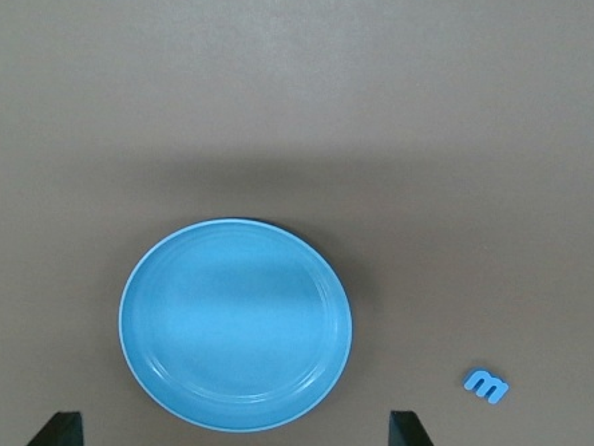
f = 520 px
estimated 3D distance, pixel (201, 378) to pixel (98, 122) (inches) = 9.5
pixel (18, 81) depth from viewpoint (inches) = 15.9
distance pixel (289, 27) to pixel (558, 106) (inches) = 8.7
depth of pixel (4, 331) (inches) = 18.0
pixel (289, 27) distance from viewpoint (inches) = 15.8
